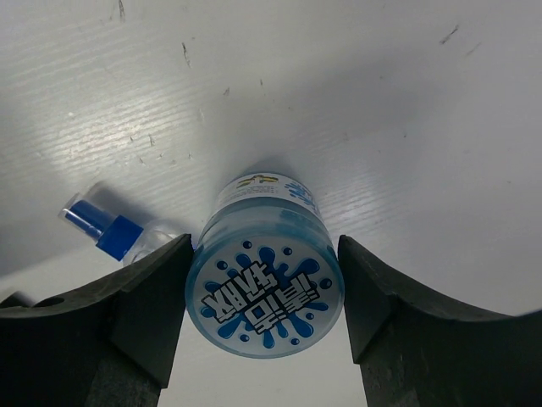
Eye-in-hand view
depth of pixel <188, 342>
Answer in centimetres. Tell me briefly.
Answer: Pixel <188, 342> sits 24 centimetres from the camera.
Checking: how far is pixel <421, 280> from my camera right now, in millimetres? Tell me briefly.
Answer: In this image, the depth of pixel <421, 280> is roughly 242 millimetres.
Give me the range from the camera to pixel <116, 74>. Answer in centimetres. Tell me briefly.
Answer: Measured from the camera, pixel <116, 74> is 18 centimetres away.
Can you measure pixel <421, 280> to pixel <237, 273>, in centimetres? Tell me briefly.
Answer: The vector from pixel <421, 280> to pixel <237, 273> has a length of 17 centimetres.
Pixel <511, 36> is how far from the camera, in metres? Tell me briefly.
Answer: Pixel <511, 36> is at a depth of 0.19 metres.
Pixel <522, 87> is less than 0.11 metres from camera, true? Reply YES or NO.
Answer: NO
